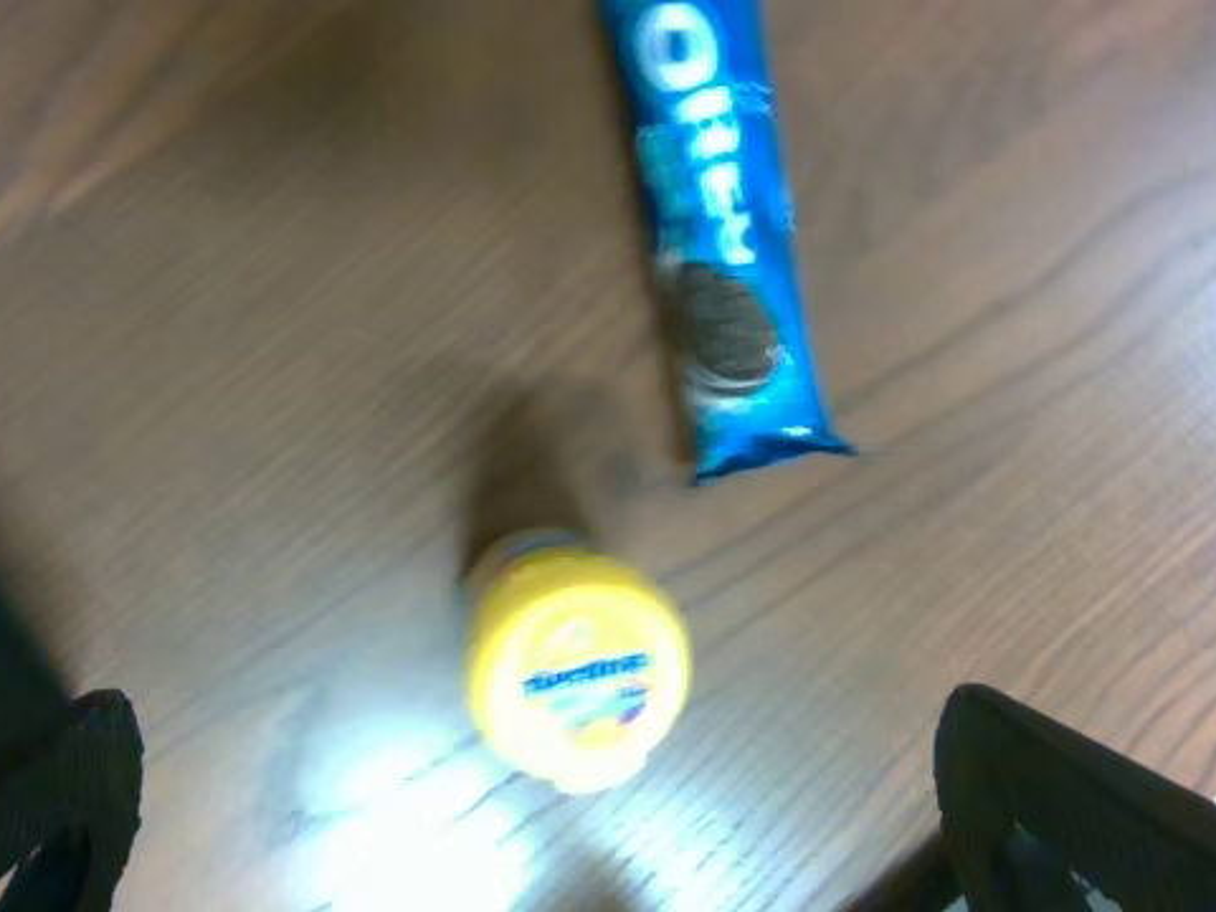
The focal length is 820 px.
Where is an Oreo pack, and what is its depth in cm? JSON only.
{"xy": [690, 41], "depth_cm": 25.8}
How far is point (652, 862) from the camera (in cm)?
30.8
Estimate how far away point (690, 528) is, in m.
0.304
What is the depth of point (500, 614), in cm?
21.1
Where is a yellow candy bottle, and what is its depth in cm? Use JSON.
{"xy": [576, 642], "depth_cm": 20.5}
